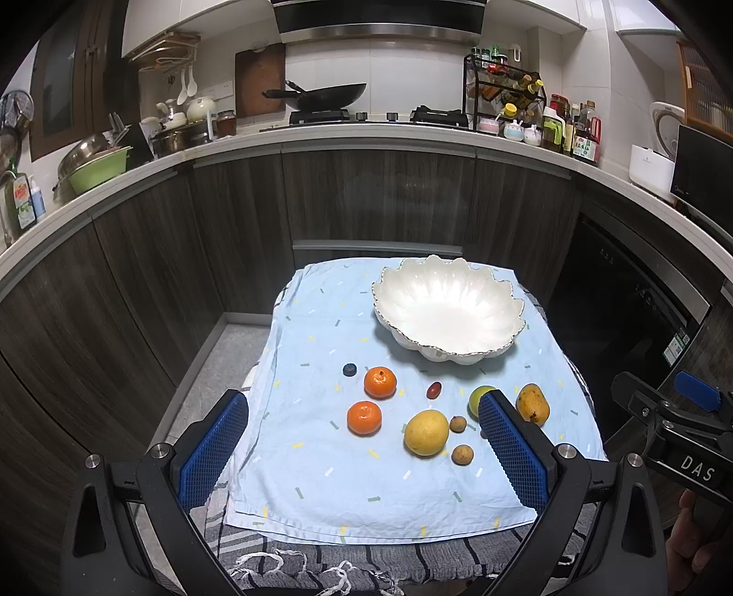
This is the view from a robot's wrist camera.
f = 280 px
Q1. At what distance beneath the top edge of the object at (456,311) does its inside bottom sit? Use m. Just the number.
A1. 0.058

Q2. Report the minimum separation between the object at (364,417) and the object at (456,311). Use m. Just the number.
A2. 0.098

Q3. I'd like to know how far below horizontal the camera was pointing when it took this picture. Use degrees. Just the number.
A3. 37

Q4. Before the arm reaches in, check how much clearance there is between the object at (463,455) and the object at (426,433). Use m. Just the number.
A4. 0.017

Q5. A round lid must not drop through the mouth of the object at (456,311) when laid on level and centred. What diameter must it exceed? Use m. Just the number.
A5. 0.264

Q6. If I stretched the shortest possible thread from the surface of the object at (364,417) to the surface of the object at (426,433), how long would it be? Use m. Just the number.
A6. 0.037

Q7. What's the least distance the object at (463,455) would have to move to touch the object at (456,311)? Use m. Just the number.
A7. 0.121

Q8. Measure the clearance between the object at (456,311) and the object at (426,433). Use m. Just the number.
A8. 0.087

